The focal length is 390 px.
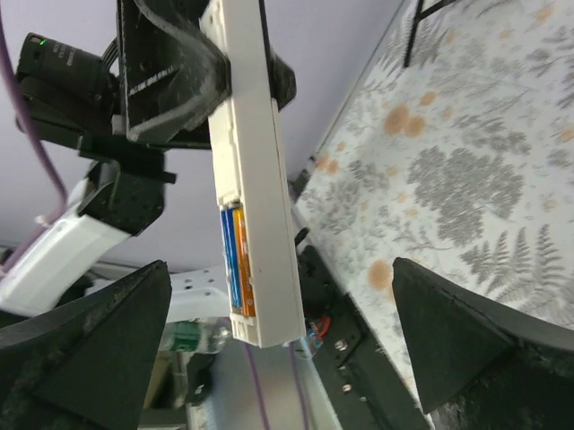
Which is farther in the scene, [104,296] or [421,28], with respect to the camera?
[421,28]

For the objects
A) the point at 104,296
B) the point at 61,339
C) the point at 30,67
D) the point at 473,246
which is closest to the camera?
the point at 61,339

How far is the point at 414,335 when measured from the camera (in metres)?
0.12

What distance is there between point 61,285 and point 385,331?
376 millimetres

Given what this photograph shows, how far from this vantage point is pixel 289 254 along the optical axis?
157mm

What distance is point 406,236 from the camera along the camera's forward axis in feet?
1.59

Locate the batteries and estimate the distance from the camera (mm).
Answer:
(236, 260), 159 mm

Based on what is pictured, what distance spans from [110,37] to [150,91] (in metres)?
0.47

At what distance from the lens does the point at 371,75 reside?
0.63 meters

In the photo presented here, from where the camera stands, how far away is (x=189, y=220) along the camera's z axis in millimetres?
810

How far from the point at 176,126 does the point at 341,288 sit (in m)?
0.43

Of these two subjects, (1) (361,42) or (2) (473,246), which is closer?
(2) (473,246)

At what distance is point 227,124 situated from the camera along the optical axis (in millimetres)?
156

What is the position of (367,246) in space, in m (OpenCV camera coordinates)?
(0.112, 0.044, 0.542)

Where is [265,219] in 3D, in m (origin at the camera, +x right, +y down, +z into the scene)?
(-0.008, 0.002, 0.154)

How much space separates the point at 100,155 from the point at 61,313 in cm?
24.5

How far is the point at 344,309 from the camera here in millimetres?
537

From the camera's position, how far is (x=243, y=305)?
0.15 meters
